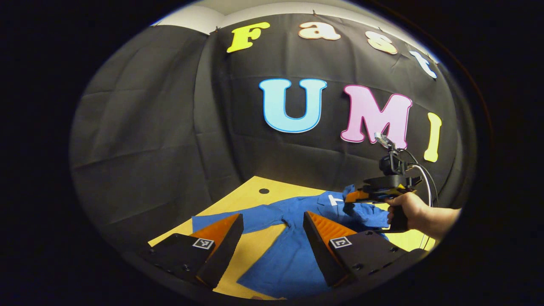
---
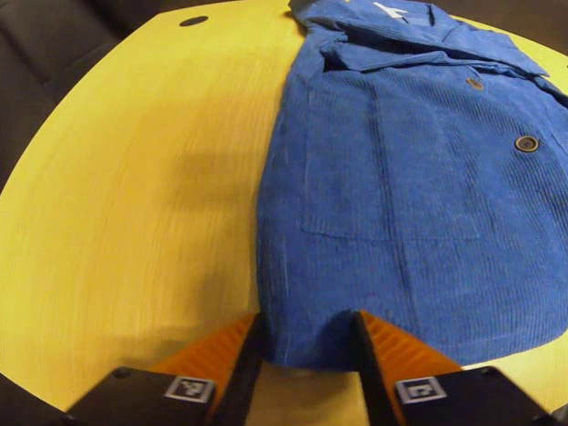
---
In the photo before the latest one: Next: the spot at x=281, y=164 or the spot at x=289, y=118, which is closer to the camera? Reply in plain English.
Going with the spot at x=289, y=118.
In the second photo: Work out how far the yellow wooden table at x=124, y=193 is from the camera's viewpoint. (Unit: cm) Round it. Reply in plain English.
I'd estimate 21 centimetres.
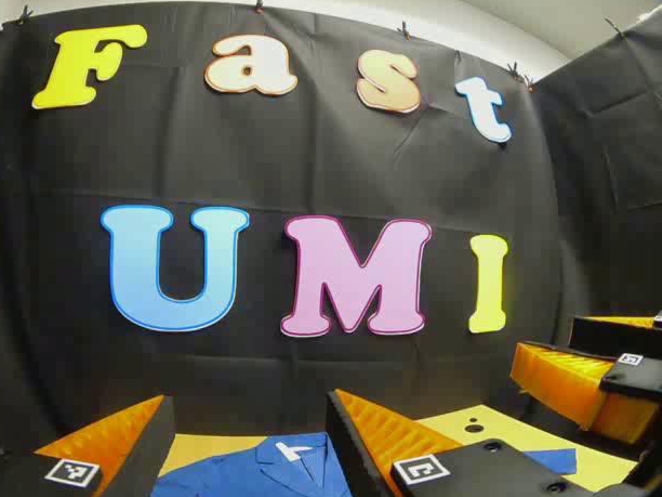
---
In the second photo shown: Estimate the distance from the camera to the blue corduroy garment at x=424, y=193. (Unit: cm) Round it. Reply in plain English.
Roughly 17 centimetres.
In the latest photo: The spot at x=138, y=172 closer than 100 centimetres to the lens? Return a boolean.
true
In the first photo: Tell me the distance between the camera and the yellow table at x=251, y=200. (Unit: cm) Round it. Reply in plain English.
I'd say 57 centimetres.
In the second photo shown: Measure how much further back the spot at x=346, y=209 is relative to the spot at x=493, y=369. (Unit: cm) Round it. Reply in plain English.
11 centimetres, approximately.
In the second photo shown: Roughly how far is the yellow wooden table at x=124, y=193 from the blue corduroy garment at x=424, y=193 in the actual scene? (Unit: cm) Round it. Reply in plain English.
I'd say 23 centimetres.
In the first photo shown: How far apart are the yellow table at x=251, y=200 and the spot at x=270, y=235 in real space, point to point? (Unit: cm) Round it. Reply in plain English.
approx 25 centimetres
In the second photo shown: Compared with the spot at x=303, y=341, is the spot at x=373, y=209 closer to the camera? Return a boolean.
false
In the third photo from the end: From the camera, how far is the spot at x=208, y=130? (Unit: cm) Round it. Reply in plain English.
Estimated at 79 centimetres.
